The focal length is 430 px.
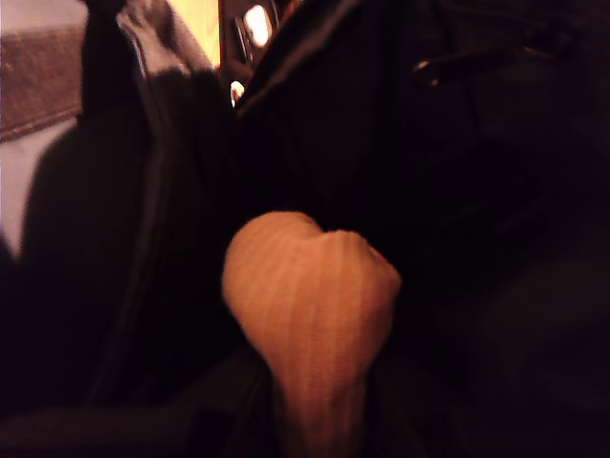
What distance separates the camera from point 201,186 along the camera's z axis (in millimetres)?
178

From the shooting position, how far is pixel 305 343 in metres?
0.094

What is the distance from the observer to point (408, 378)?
0.088 m

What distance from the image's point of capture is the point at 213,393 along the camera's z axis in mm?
83

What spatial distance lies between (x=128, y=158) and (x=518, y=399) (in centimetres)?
16.7

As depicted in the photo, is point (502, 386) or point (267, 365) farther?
point (502, 386)

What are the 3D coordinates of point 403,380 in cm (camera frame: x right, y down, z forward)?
(1.9, 3.0, 8.8)

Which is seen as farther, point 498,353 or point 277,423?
point 498,353

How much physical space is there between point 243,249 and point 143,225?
0.065 metres

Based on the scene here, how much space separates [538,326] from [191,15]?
0.474 meters

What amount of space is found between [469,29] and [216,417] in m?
0.142

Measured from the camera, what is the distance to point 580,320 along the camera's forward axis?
0.486ft

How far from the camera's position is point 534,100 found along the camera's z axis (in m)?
0.146

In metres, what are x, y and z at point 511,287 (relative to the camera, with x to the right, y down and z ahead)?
(0.074, 0.021, 0.161)

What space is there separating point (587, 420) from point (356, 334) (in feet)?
0.146

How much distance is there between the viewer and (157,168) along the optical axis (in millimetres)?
163

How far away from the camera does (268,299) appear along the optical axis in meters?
0.099

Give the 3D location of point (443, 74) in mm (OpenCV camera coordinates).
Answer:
(47, -56, 155)

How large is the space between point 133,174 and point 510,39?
140 millimetres

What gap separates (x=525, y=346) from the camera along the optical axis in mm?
154

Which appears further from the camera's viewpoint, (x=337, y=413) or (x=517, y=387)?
(x=517, y=387)
